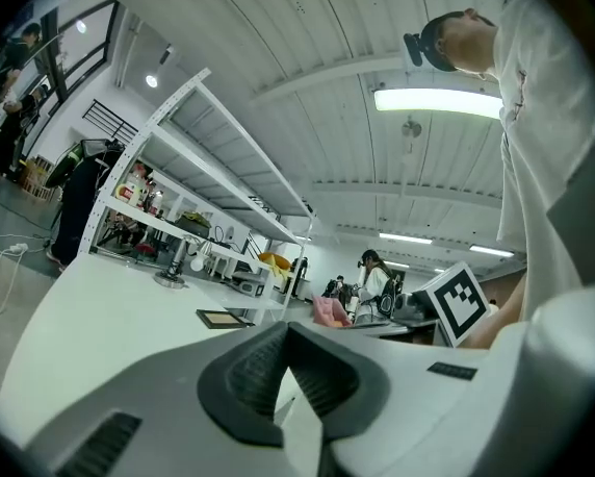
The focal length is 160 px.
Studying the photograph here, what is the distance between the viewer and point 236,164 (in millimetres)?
1334

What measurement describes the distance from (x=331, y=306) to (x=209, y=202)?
1941 mm

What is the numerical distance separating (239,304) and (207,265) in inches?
126.94

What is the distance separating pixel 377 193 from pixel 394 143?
852 mm

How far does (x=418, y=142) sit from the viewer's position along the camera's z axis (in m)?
1.417

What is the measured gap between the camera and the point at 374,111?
1314mm

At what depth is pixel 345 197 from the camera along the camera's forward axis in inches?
119.65

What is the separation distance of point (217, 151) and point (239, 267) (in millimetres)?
3225

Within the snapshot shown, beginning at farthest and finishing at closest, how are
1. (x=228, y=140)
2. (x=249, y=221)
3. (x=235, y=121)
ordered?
1. (x=249, y=221)
2. (x=228, y=140)
3. (x=235, y=121)

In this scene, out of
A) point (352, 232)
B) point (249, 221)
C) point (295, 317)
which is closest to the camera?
point (249, 221)

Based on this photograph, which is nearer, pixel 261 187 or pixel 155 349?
pixel 155 349

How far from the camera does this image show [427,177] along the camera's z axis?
6.022ft

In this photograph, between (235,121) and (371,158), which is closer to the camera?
(235,121)

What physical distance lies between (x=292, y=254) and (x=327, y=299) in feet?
10.125

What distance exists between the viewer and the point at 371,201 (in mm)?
2871

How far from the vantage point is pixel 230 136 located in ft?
3.273

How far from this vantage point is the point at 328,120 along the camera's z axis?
1.600 metres

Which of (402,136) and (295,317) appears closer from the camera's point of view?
(402,136)

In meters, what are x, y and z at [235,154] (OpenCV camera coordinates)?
(-0.523, -0.727, 1.199)

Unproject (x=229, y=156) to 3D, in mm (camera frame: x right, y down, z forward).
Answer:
(-603, -742, 1246)

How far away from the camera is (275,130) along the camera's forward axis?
1.915 m

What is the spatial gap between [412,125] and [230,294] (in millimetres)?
2224

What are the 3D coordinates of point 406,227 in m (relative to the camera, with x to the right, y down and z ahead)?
(2.508, -0.261, 3.256)
